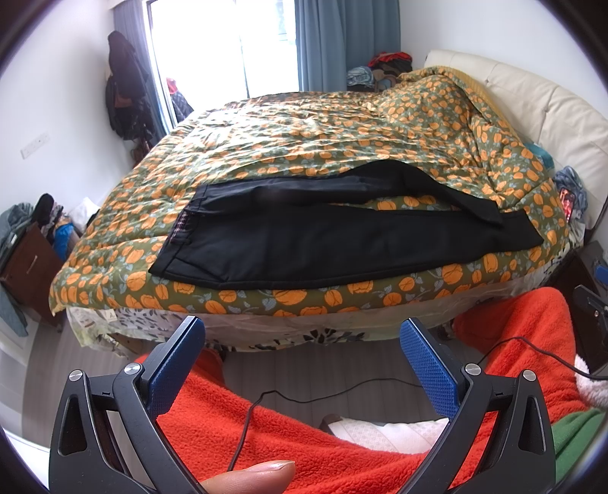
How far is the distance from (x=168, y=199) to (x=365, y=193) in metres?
0.58

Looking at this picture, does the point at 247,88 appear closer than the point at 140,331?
No

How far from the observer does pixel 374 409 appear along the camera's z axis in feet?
1.95

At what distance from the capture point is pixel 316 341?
54.5 cm

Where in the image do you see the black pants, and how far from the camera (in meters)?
(334, 247), 0.428 meters

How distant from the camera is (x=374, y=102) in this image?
4.140 ft

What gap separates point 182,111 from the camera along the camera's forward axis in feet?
8.88

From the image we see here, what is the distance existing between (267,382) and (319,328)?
36.8cm

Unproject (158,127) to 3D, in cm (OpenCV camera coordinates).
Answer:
(-172.7, -149.4, 217.0)

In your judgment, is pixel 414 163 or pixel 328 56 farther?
pixel 328 56

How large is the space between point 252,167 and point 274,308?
0.49m

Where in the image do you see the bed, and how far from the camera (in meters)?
(342, 300), 0.386 meters

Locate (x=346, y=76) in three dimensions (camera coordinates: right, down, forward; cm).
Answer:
(49.1, -186.6, 195.6)

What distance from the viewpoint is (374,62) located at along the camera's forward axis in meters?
1.86

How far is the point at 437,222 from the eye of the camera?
1.507ft

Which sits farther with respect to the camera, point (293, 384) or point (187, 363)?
point (293, 384)

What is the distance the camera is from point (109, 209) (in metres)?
0.65

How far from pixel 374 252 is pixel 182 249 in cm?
38.4

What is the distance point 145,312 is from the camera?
1.385 ft
